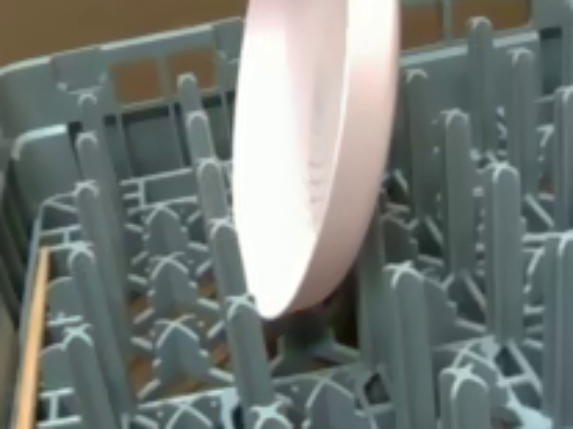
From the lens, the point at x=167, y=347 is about 38.2 cm away.
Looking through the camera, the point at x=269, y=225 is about 40.4 cm away.
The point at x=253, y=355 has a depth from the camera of 35.2 cm.
